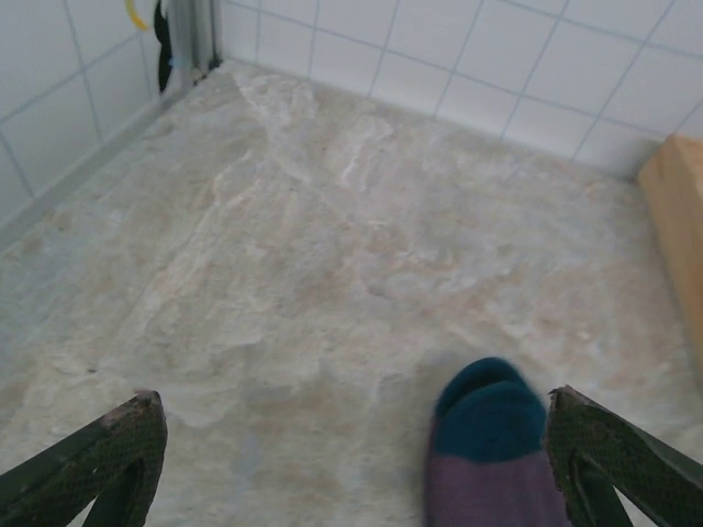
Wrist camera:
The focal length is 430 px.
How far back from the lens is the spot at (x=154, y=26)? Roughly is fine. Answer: 15 inches.
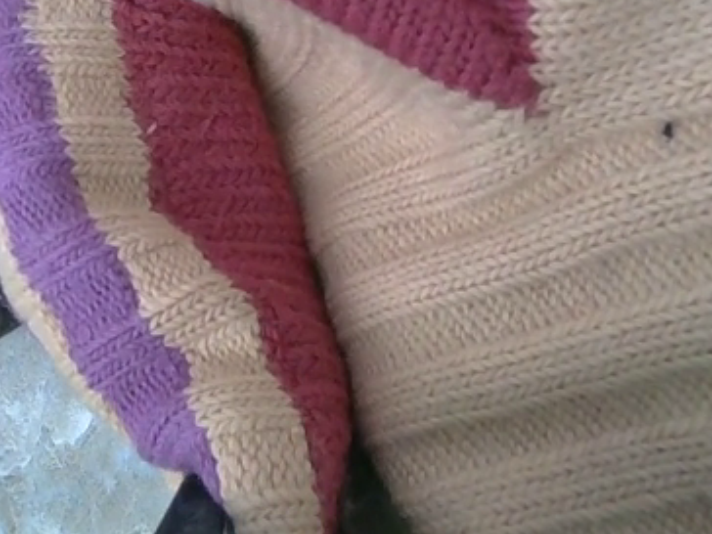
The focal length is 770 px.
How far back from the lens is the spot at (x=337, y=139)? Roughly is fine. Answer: 3 inches.
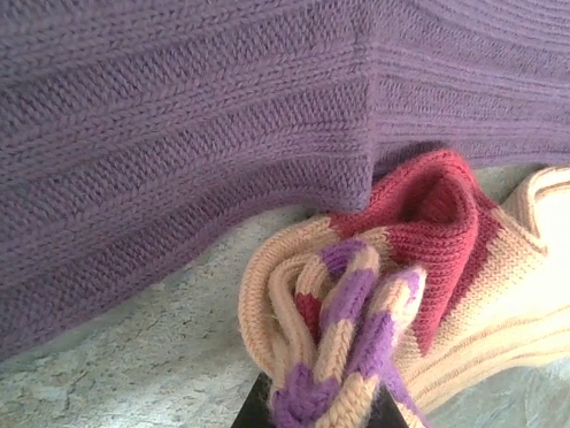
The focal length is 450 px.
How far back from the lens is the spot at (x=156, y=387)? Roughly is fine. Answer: 4 inches.
